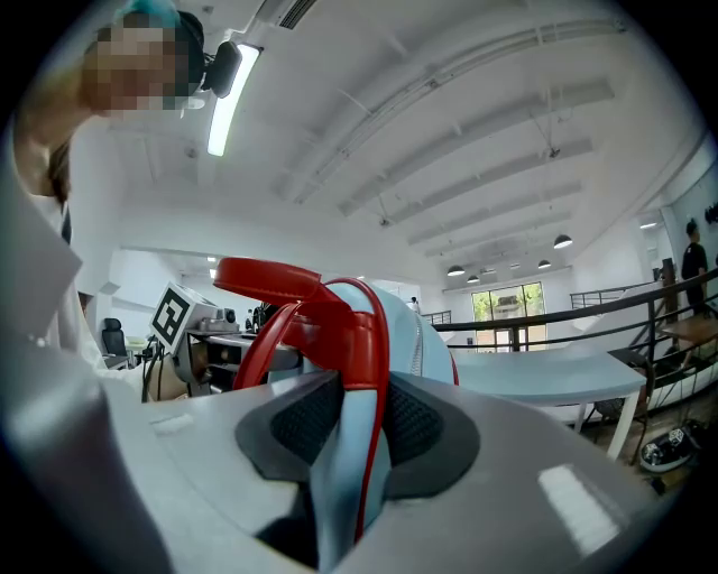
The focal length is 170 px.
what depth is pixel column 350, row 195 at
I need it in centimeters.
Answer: 352.4 centimeters
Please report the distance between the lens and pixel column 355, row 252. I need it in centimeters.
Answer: 438.0 centimeters
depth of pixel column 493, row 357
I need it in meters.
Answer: 1.186 meters
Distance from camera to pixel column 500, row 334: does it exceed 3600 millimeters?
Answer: yep
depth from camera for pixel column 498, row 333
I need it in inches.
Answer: 273.0 inches
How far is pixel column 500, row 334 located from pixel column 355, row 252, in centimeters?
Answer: 821.4 centimeters
